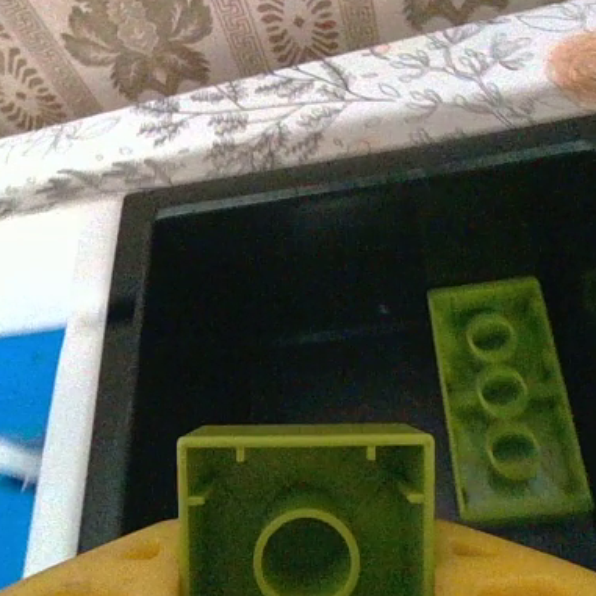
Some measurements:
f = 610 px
Which way, right or left, should the view swing so the shot moves off the small blue brick at (13, 399) and onto the lime green lego at (308, 554)? -> right
Sweeping the small blue brick at (13, 399) farther from the lime green lego at (308, 554): fingers go on which side of the small blue brick at (13, 399), right or left, in the camera view? -> right
If the two objects were actually the same size, which would look smaller in the image, the small blue brick at (13, 399) or the lime green lego at (308, 554)? -> the small blue brick
